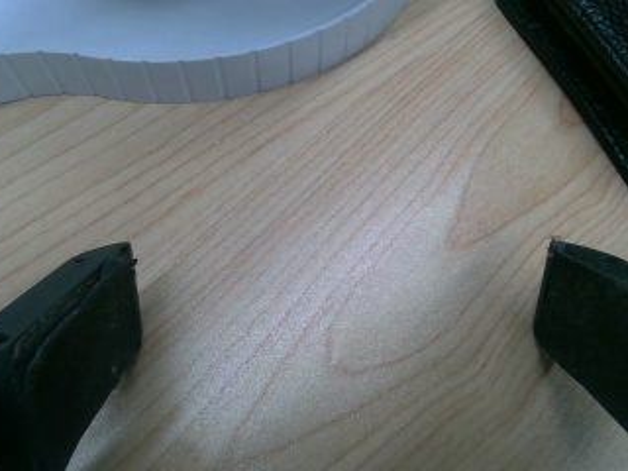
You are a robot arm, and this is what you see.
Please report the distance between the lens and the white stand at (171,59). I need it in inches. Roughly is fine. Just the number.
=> 5
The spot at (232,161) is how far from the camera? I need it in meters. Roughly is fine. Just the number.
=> 0.12
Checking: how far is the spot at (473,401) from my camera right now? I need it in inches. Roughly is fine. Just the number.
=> 4
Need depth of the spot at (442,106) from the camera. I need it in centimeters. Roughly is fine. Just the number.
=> 13
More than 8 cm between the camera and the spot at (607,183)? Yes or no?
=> Yes.
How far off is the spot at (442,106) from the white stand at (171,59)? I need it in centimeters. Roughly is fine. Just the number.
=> 8
